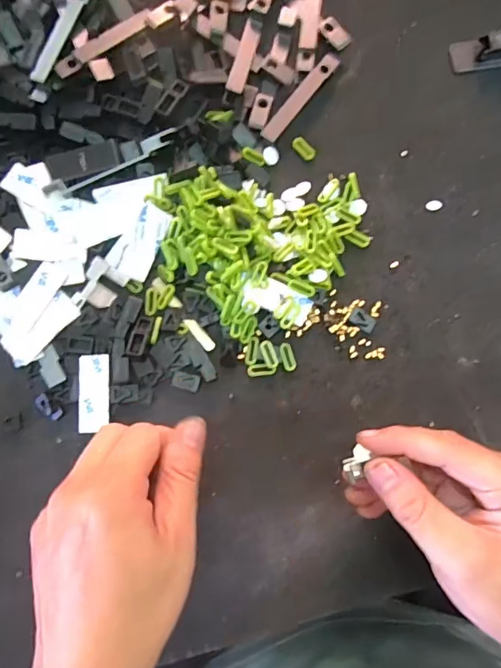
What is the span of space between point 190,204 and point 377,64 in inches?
7.35

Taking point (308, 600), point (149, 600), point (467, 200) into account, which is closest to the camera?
point (149, 600)

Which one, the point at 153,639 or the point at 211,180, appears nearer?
the point at 153,639

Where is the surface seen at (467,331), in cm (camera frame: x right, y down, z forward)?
(15.2, -0.2, 32.4)

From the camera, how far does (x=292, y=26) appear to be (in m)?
0.350

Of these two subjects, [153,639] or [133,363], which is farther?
[133,363]

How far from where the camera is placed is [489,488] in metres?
0.241

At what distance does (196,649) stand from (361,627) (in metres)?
0.138

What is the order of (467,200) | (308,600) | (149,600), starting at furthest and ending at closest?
(467,200), (308,600), (149,600)

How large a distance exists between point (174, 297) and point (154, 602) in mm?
190

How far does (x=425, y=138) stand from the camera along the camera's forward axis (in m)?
0.345

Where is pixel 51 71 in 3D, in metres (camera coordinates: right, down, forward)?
(-0.138, -0.182, 0.320)

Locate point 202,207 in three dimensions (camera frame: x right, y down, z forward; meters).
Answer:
(-0.033, -0.087, 0.317)

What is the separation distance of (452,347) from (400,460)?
0.104 metres

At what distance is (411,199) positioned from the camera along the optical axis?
339 mm

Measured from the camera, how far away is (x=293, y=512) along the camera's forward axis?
0.307 meters

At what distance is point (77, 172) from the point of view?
0.333m

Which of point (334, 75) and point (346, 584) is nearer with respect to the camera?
point (346, 584)

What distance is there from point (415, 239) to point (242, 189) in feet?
0.428

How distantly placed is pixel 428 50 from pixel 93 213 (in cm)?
28.1

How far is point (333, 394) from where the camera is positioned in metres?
0.318

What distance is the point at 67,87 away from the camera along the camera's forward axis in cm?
32.7

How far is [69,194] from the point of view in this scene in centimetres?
32.5
